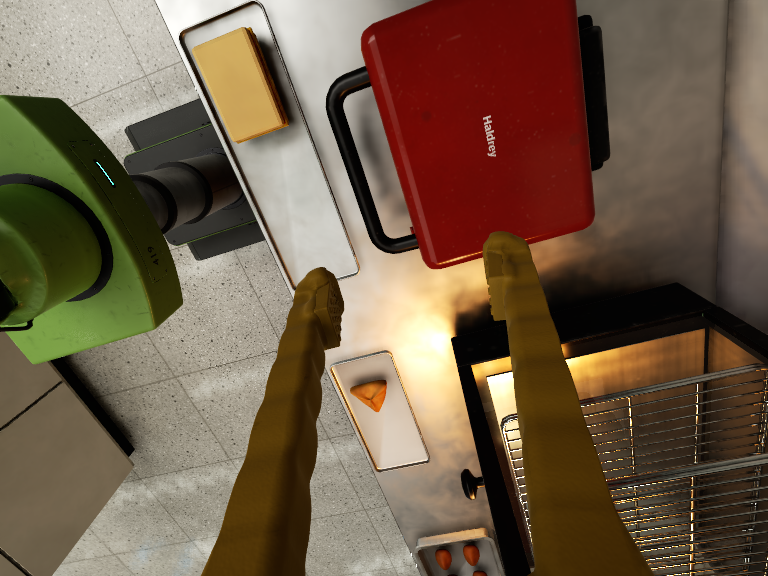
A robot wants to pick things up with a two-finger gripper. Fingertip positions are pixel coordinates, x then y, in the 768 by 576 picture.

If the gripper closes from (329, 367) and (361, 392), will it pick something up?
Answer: No

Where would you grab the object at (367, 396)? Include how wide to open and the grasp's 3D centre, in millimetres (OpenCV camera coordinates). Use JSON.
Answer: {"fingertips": [[348, 390], [391, 385]], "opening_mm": 84, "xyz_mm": [-28, 195, 731]}

